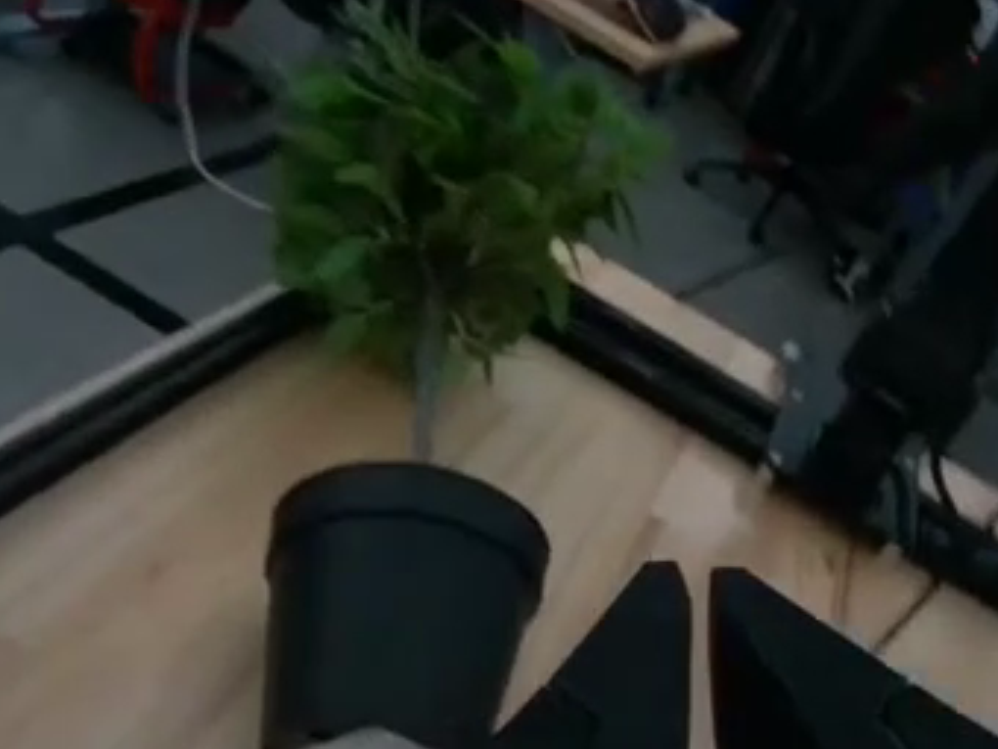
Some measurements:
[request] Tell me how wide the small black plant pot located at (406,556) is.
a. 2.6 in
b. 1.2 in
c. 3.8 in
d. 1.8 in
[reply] c
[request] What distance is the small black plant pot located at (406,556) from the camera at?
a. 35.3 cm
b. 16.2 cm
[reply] a
